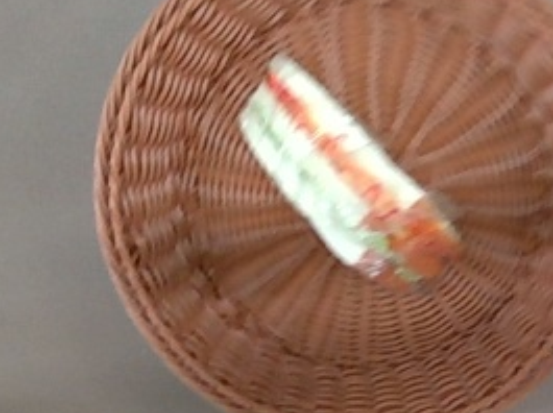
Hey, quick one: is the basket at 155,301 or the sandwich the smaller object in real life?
sandwich
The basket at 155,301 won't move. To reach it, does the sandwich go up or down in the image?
down
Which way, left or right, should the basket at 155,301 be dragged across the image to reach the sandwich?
right
